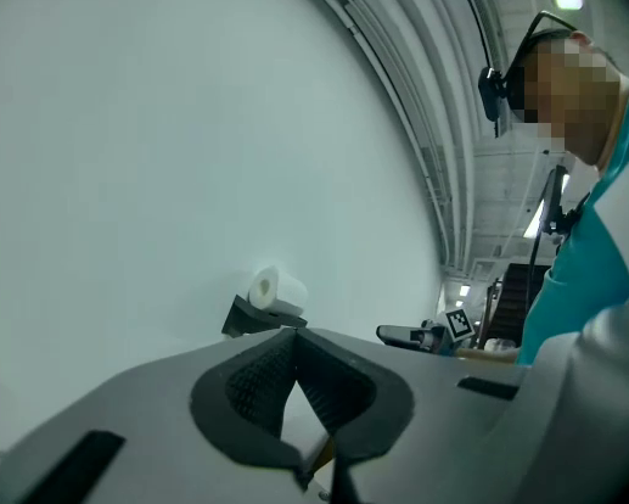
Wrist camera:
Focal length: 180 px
Operator: How far away from the viewer does the point at [434, 273] sit?
Robot: 271.4 cm
Operator: Please tell me the depth of the point at [206, 169] as seen from the camera.
Robot: 31.0 cm
Operator: Say whether the point at [431, 268] sits closer to the lens than the point at [239, 247] does.
Robot: no
Operator: the depth at the point at [223, 332]?
Robot: 36.3 cm
Operator: hey which is further back, the point at [246, 180] or the point at [437, 211]
Robot: the point at [437, 211]
Operator: Distance of the point at [223, 332] relative to the point at [239, 247]?
Robot: 19.7 cm
